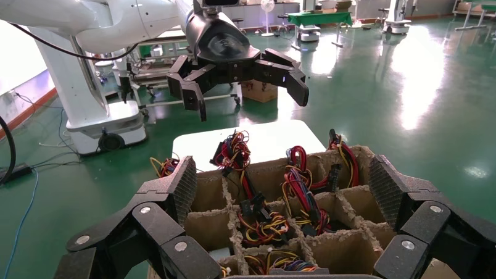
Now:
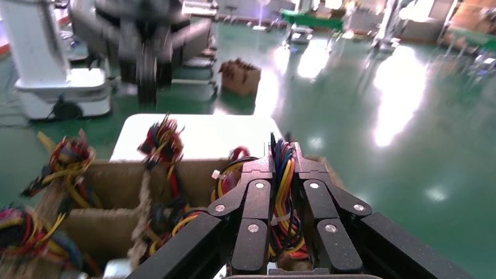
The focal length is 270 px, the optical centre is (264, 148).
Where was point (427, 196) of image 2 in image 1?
[469, 173]
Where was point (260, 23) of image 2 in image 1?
[268, 30]
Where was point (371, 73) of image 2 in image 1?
[386, 58]
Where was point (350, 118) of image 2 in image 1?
[373, 108]
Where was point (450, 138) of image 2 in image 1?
[482, 111]
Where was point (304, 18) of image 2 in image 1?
[310, 17]
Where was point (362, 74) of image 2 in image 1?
[377, 61]
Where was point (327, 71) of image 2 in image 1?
[342, 64]
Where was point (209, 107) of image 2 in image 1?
[235, 120]
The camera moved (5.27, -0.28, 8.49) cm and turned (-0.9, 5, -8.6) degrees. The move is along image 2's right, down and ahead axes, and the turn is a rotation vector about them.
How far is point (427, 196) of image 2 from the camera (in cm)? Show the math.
Same point in image 1: (469, 173)
Lens distortion: small
With the camera's turn undone = (469, 173) rotated by (0.9, -5, 8.6) degrees = (429, 194)
Shift in x = 429 - 427 = 2 px, too small to triangulate
Depth ≈ 214.6 cm
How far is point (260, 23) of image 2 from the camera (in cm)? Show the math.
Same point in image 1: (268, 30)
Lens distortion: small
With the camera's turn undone = (268, 30) rotated by (0.9, -5, 8.6) degrees = (263, 25)
Shift in x = 263 - 260 = 3 px, too small to triangulate
Depth ≈ 652.3 cm
